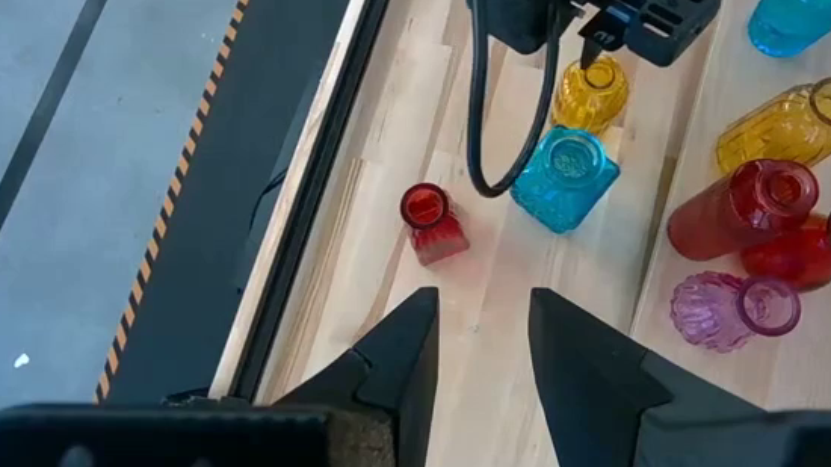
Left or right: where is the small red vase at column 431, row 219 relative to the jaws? left
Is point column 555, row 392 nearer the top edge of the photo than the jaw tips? no
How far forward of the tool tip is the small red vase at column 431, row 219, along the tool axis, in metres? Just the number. 0.255
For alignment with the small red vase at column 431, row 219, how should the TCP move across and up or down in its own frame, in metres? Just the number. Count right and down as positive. -0.022, 0.068
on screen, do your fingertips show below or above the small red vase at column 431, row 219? below
